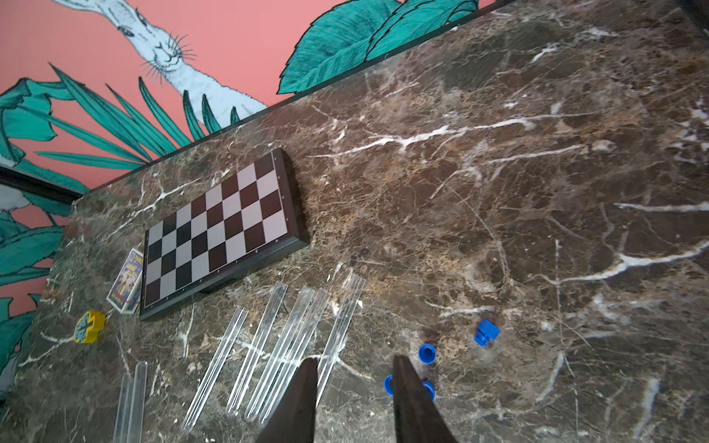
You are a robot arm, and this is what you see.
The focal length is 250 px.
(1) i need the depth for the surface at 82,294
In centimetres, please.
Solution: Around 48.7 centimetres.
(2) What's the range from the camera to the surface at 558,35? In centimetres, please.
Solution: The surface at 558,35 sits about 28.4 centimetres away.
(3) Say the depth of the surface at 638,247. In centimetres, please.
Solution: Looks like 20.5 centimetres.
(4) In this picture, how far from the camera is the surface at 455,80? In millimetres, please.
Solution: The depth is 318 millimetres.
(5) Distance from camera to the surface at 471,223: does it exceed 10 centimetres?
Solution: Yes
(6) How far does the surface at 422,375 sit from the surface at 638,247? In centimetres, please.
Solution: About 20.9 centimetres.
